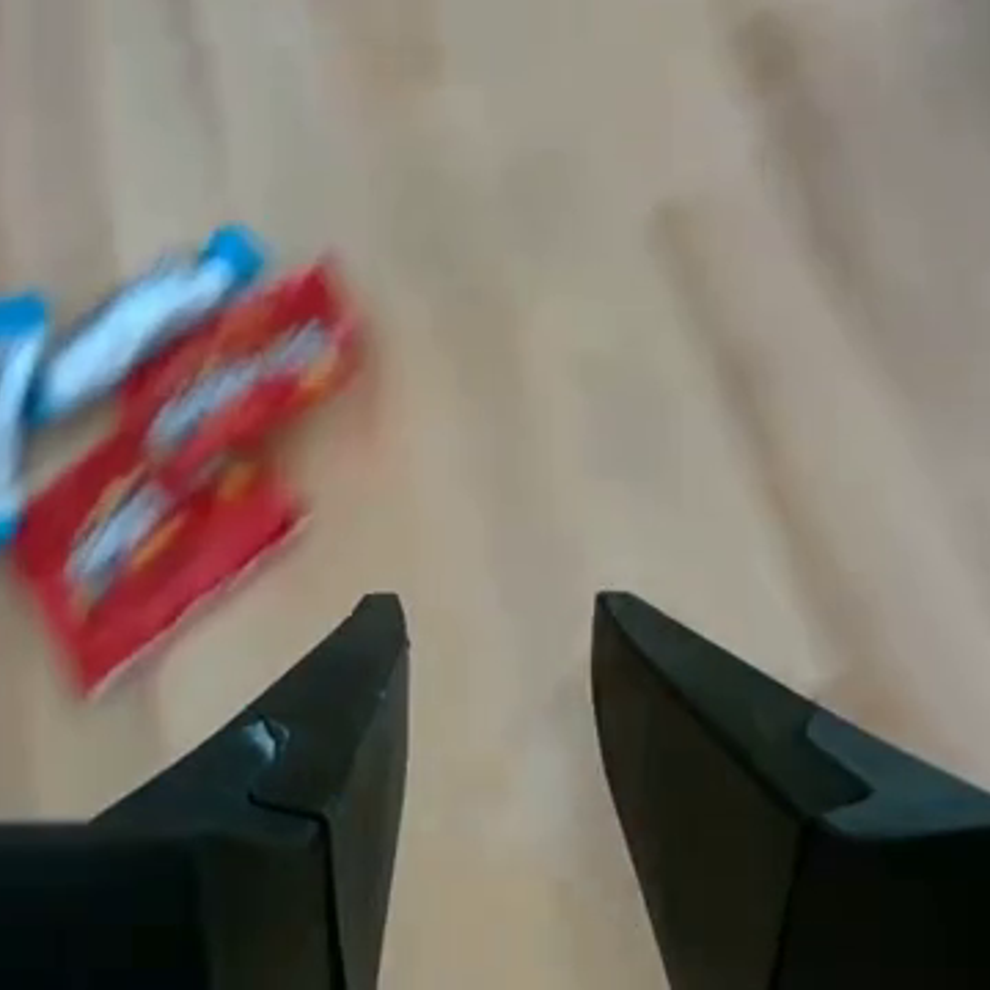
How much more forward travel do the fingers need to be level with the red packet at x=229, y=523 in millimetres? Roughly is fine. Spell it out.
one hundred fifty-one millimetres
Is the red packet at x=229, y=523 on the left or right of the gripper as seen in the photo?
left
